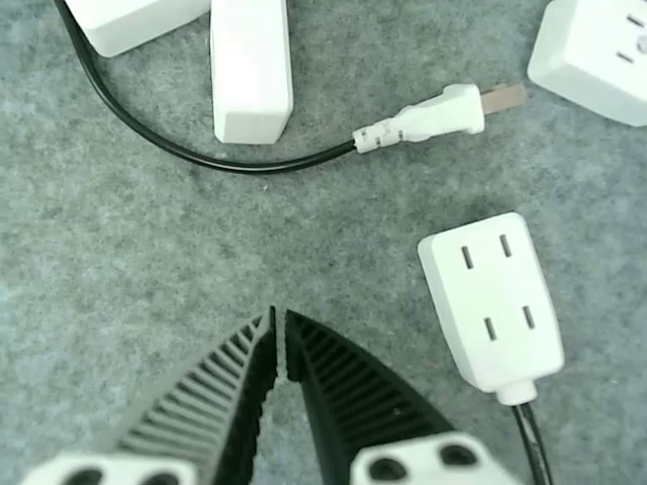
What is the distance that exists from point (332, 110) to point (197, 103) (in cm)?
5.4

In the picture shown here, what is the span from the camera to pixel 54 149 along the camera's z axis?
0.174 metres

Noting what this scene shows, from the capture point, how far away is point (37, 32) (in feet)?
0.567

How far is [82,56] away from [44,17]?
0.021 meters

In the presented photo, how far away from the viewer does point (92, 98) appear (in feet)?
0.577

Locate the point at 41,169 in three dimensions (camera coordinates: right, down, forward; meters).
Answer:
(-0.103, -0.026, 0.174)

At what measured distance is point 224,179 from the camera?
7.05 inches

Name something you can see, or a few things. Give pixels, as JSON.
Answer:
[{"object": "flat outlet", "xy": [492, 297]}, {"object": "cube outlet", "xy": [596, 52]}]

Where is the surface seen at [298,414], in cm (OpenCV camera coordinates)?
(-0.6, 6.5, 17.1)

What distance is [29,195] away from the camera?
0.173 meters

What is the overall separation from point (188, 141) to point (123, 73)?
3.6cm

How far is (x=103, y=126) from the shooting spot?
0.176 metres

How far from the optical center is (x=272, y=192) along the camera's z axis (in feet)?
0.592

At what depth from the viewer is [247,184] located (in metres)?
0.180
